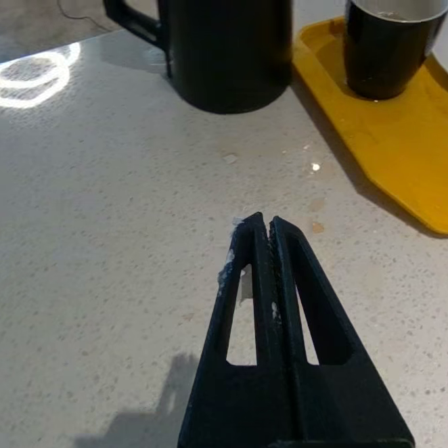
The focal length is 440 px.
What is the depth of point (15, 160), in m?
0.446
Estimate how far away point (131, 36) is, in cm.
53.8
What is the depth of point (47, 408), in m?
0.321
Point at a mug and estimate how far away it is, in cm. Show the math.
Position in the image: (392, 26)
Opposite edges: (344, 49), (430, 49)
Apparent size = 430 − 344 = 86 px
Actual size ≈ 7.9 cm
Distance from the camera = focal length × actual size ÷ apparent size = 440 × 7.9 ÷ 86 = 40.4 cm
